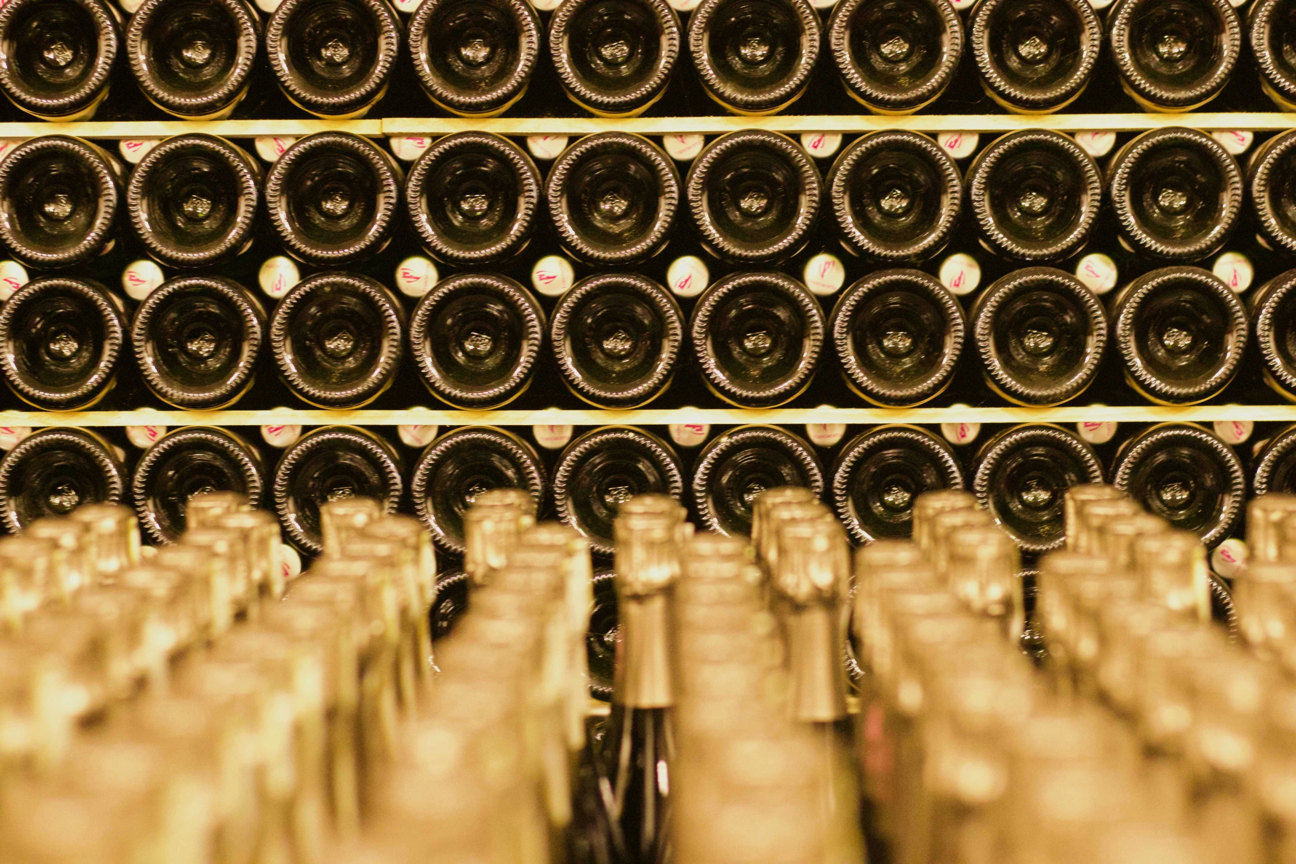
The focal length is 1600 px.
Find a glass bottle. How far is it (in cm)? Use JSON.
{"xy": [1038, 336], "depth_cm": 103.6}
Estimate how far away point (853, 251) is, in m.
1.004
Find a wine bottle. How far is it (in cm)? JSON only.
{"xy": [337, 339], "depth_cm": 103.3}
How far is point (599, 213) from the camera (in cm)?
102.9
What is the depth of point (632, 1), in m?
1.000
